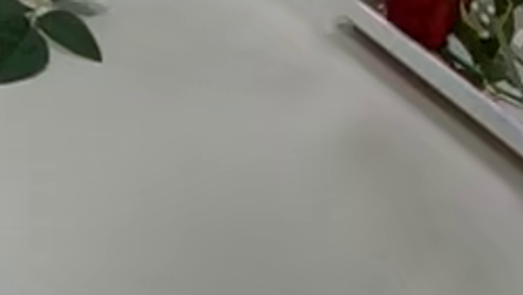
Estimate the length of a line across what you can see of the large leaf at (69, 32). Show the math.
Real size ≈ 5.5 cm
Endpoints: (50, 13), (99, 62)
Apparent size = √((99 − 50)² + (62 − 13)²) = 69 px
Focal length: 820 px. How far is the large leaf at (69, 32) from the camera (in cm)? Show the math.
Distance from the camera = focal length × real size ÷ apparent size = 820 × 5.5 ÷ 69 = 65.4 cm
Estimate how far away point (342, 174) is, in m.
0.657
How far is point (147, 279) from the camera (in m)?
0.473
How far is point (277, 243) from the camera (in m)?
0.552
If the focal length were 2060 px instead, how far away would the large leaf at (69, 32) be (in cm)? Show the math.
Distance from the camera = focal length × real size ÷ apparent size = 2060 × 5.5 ÷ 69 = 164.2 cm
